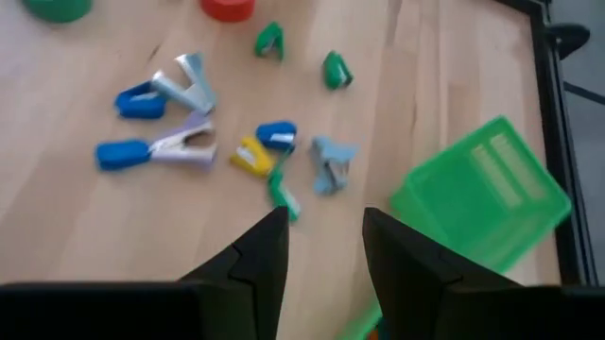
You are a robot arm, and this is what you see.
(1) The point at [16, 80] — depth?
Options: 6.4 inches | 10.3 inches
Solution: 10.3 inches
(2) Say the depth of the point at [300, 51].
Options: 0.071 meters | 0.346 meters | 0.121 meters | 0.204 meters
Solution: 0.346 meters
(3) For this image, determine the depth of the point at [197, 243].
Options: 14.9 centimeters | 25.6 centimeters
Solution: 25.6 centimeters
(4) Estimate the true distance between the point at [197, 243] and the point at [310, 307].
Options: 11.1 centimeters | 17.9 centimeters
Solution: 11.1 centimeters
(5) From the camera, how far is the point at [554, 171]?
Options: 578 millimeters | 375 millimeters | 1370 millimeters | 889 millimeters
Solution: 375 millimeters
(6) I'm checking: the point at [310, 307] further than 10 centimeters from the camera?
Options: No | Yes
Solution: Yes
